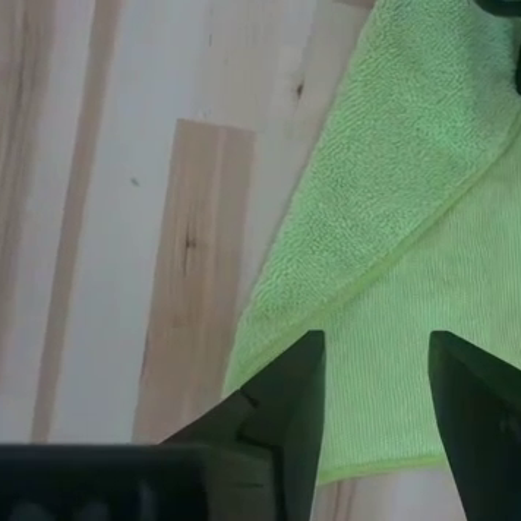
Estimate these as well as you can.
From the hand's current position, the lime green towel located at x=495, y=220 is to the right.
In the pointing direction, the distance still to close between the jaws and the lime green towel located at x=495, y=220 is 6 in.
